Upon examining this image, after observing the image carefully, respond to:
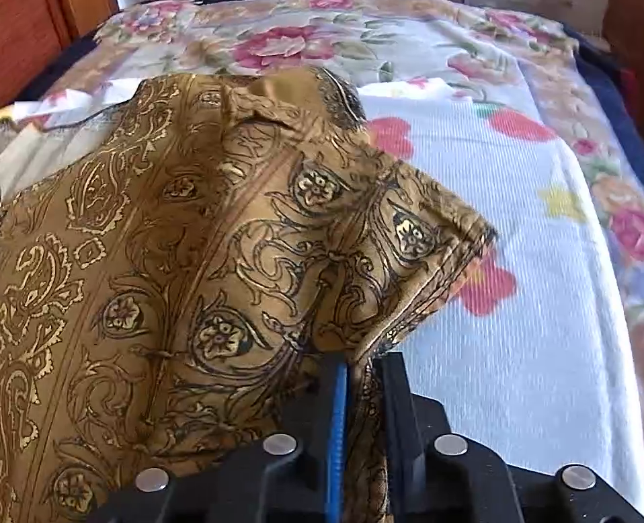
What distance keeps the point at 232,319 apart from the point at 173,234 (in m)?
0.063

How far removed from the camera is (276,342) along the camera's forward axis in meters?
0.132

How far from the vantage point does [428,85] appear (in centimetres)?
71.4

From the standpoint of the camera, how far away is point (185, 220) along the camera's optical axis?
7.11 inches

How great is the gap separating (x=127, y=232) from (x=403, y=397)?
147 mm

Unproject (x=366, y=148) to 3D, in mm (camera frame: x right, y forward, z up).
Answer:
(20, 188, 53)

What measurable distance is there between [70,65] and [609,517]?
1241mm

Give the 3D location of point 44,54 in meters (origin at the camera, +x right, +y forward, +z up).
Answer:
(-0.854, 0.922, 0.612)

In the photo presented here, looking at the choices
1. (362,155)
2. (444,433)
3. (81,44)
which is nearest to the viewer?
(444,433)

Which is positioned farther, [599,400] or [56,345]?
[56,345]

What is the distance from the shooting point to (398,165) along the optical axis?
0.587 feet

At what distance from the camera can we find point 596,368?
4.93 inches

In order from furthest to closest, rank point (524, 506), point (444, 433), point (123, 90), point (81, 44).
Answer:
point (81, 44), point (123, 90), point (444, 433), point (524, 506)

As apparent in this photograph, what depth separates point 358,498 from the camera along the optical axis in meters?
0.098

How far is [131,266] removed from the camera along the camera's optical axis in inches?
6.57

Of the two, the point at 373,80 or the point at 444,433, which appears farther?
the point at 373,80

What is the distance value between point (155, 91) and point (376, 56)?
2.275 feet

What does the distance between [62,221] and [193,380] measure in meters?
0.129

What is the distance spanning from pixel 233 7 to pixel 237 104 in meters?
1.123

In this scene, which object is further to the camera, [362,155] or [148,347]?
[362,155]

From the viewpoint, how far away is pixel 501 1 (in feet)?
4.613

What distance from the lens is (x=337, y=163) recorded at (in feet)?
0.590

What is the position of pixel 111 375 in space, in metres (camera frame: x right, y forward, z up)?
(-0.079, 0.136, -0.042)
